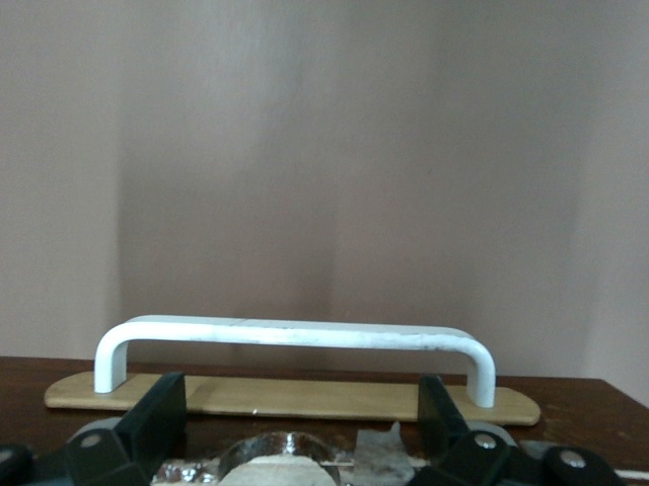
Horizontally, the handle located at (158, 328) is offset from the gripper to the left.
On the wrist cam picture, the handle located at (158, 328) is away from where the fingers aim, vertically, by 1.1 inches up.
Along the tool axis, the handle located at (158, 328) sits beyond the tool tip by 0.2 inches.
